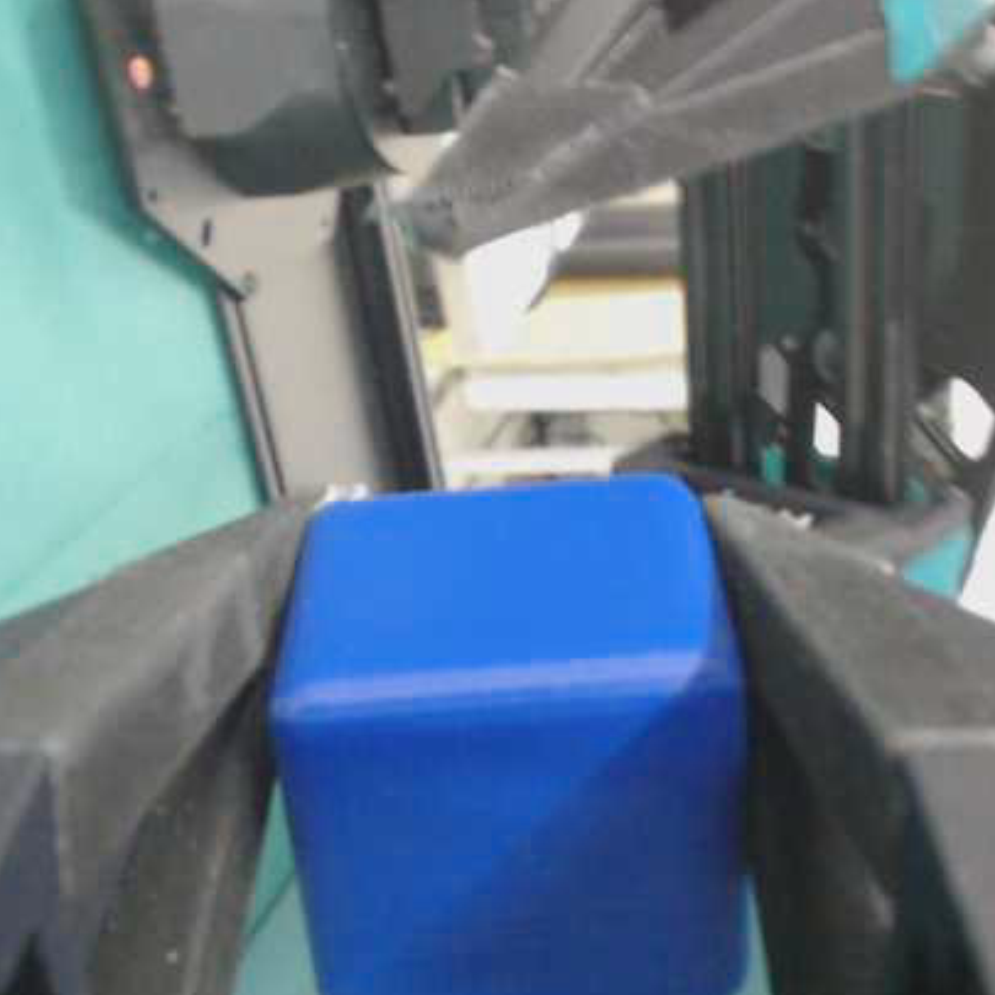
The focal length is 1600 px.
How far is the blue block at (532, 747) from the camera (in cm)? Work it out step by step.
Actual size ~ 3.9 cm
Endpoints: (277, 754), (743, 742)
Apparent size = sqrt((743 - 277)**2 + (754 - 742)**2) = 466 px
Depth = focal length * actual size / apparent size = 1600 * 3.9 / 466 = 13.4 cm
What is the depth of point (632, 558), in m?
0.144
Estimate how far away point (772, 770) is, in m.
0.130
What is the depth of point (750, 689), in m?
0.133
